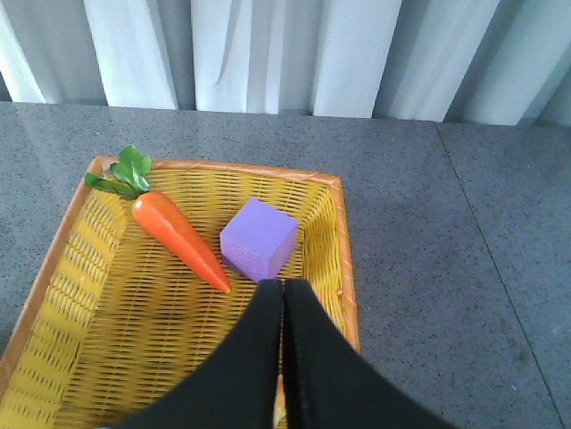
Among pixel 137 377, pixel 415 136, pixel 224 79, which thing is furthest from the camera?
pixel 415 136

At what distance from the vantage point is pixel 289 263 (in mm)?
505

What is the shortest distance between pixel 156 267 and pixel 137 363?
0.10 meters

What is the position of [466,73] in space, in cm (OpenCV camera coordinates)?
(28.5, -20.2, 68.7)

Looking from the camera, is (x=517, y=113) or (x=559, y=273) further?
(x=517, y=113)

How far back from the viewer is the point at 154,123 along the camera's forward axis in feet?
2.12

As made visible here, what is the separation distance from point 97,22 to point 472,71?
545 millimetres

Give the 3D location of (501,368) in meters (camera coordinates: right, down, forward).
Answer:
(0.227, 0.170, 0.460)

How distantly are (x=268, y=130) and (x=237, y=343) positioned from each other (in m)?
0.60

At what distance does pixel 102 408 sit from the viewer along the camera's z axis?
15.27 inches

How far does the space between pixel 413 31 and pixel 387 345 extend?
0.41 meters

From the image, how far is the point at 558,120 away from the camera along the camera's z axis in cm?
75.5

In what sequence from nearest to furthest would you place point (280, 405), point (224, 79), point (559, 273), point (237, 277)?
point (280, 405)
point (237, 277)
point (559, 273)
point (224, 79)

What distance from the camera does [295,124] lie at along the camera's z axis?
0.68 metres

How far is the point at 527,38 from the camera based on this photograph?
0.62 m

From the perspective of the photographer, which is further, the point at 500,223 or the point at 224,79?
the point at 224,79

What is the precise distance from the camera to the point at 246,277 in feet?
1.59

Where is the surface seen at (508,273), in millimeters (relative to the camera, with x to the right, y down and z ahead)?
(276, 84, 541)

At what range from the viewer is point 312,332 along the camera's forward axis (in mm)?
84

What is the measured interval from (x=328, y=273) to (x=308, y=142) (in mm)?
258

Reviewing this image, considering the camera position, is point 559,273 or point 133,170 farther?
point 559,273

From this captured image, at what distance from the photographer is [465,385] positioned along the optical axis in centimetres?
44.4
